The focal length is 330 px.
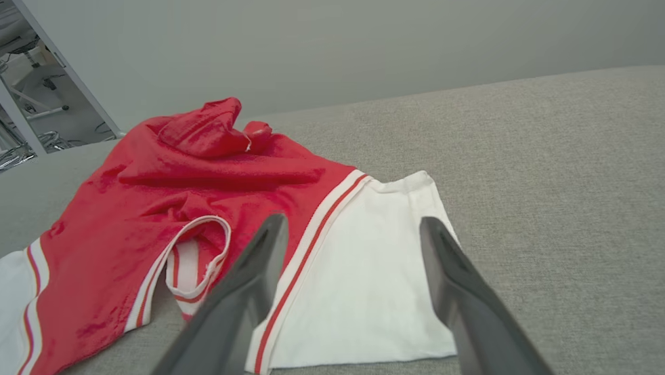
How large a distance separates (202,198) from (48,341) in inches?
5.55

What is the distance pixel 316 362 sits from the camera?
17.9 cm

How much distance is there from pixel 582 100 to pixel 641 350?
0.246 meters

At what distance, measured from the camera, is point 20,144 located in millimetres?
1380

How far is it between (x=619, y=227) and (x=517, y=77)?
0.418 m

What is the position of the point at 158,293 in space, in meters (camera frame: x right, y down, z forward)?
(-0.126, 0.078, 0.240)

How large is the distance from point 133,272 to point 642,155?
14.94 inches

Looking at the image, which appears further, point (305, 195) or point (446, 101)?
point (446, 101)

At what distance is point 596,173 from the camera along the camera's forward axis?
0.757ft

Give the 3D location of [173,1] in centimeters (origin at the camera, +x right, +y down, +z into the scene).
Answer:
(-27.7, -32.5, 58.1)

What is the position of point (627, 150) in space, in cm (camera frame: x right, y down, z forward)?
(22.5, -2.8, 24.0)

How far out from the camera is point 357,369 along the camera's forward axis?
0.172m

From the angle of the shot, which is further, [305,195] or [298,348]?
[305,195]

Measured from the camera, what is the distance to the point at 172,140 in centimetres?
29.6

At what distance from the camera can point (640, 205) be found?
20.3 cm

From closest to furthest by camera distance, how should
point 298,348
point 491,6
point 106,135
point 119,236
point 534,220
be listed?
point 298,348
point 534,220
point 119,236
point 491,6
point 106,135

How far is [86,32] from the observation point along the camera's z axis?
66.6cm

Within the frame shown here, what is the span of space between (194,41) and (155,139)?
1.283 feet

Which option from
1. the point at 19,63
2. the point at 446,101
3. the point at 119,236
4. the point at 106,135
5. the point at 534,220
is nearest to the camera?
the point at 534,220

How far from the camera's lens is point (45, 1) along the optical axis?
638 millimetres

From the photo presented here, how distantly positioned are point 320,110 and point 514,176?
0.253m

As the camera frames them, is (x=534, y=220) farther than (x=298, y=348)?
Yes

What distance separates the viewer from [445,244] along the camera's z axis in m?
0.092
